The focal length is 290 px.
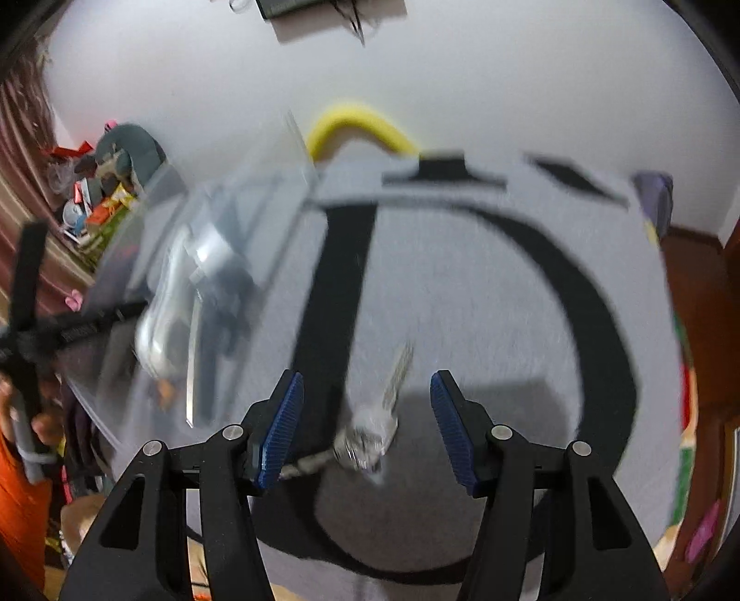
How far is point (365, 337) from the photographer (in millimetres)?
171

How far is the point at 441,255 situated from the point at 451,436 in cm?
12.8

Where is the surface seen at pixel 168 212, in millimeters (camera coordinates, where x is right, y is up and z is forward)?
(-267, 128, 306)

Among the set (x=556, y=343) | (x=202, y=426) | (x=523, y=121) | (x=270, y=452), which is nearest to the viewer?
(x=270, y=452)

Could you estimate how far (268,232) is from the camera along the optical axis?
23.4 cm

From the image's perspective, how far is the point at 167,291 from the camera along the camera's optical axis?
18.8 cm

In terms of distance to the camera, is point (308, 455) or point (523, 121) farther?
point (523, 121)

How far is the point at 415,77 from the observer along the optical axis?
69.2cm

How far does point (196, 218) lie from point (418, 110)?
0.855 meters

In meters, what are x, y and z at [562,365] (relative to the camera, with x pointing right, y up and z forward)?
(0.114, -0.034, 0.133)

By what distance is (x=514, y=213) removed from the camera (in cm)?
18.4

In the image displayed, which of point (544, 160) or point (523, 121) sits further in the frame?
point (523, 121)

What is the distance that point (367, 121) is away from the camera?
0.828 m

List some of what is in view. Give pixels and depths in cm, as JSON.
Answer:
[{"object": "mat", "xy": [463, 301], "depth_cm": 16.6}, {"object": "bin", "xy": [208, 259], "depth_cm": 19.0}]

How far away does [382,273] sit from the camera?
0.616 ft

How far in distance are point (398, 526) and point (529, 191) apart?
0.813ft

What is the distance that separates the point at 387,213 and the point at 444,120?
868 mm

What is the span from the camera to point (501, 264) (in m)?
0.170
